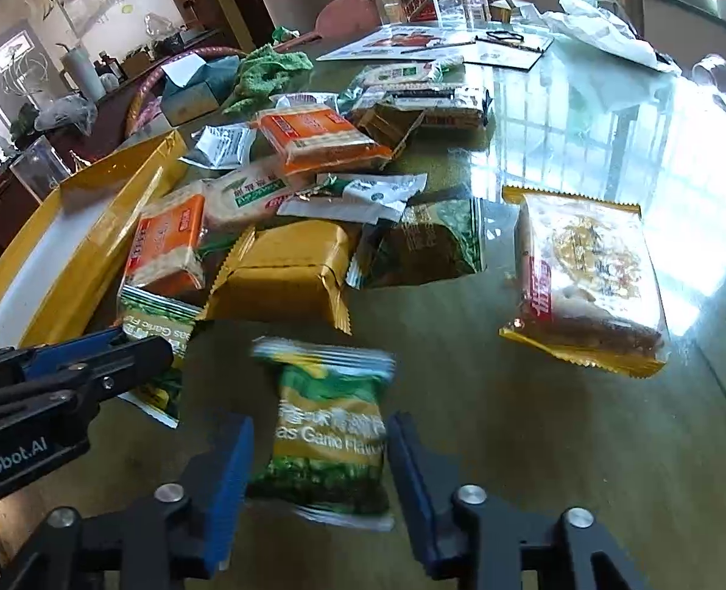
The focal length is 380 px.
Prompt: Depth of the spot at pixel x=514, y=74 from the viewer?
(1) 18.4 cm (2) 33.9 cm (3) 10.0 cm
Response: 2

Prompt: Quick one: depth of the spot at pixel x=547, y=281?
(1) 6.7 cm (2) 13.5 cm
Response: 2

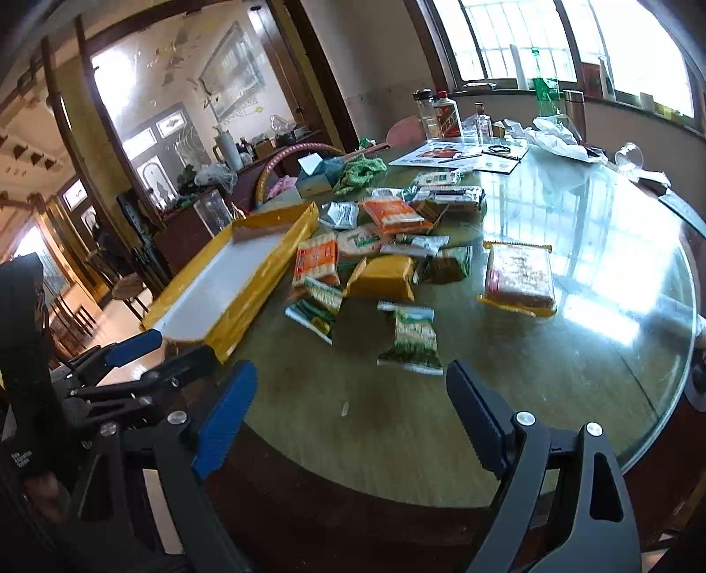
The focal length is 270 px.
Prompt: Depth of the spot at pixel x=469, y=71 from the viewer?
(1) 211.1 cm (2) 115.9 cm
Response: 2

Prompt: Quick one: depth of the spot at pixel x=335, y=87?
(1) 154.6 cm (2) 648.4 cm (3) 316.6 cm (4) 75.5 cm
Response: 1

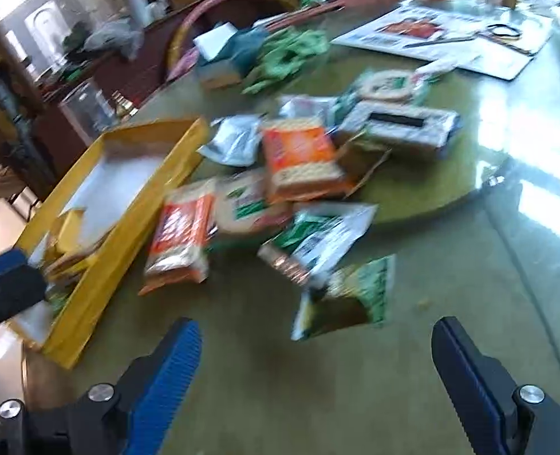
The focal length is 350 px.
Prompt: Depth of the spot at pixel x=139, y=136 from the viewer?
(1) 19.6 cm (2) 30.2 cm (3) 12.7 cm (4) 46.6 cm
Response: 4

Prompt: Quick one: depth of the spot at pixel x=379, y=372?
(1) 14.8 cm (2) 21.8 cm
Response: 2

